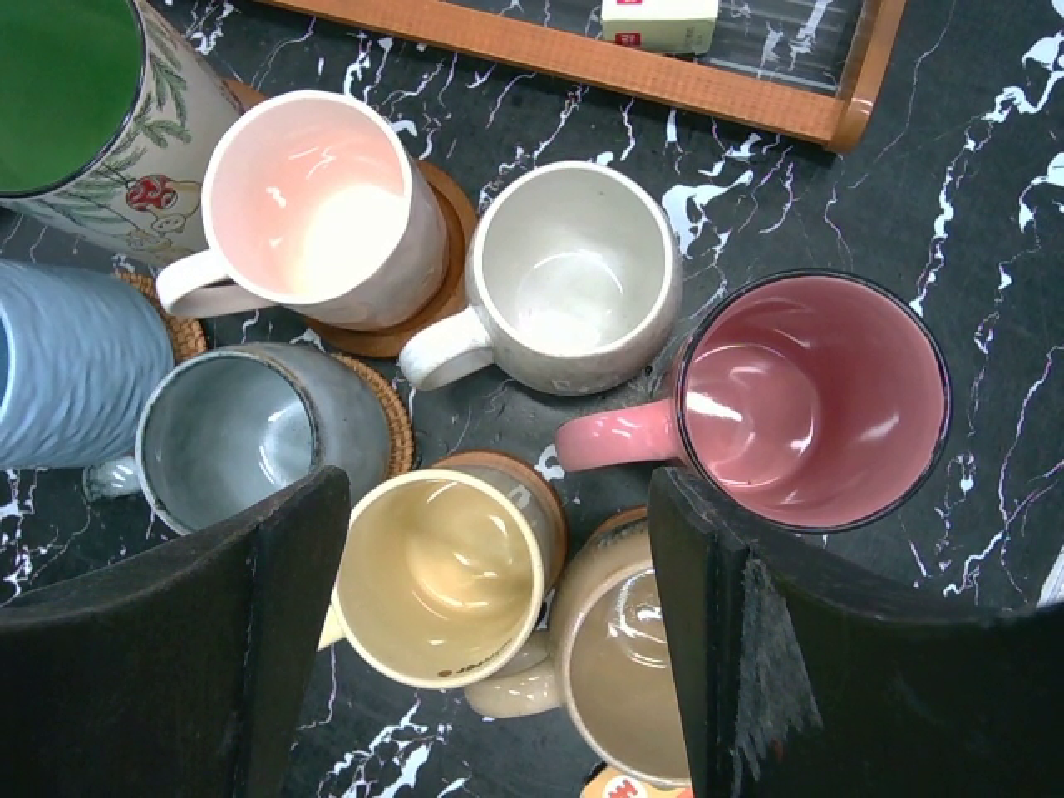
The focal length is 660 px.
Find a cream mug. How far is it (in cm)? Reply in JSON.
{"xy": [323, 220], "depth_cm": 31.5}
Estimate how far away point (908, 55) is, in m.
0.336
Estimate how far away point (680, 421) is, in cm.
21.3
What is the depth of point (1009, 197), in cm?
32.7
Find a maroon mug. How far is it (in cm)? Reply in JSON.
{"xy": [803, 403], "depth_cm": 31.6}
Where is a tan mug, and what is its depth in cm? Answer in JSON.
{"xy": [453, 557], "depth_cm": 33.4}
